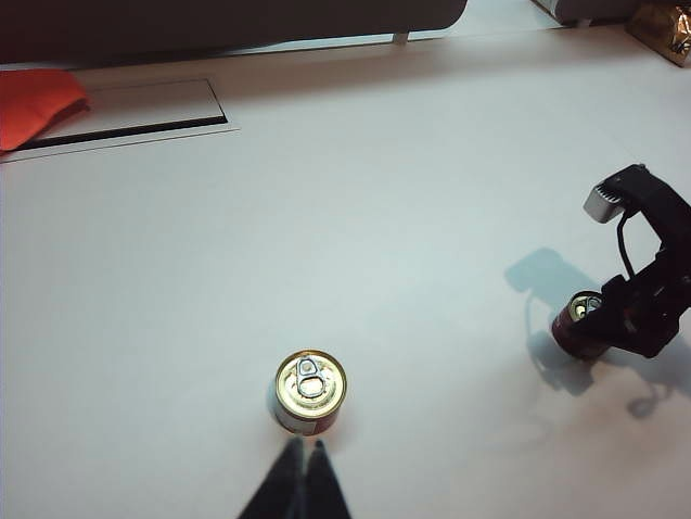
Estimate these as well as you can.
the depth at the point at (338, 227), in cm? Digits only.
52
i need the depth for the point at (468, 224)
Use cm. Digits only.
55
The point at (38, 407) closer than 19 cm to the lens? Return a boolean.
false
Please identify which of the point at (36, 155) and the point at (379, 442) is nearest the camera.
point at (379, 442)
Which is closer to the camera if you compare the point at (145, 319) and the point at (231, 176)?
point at (145, 319)
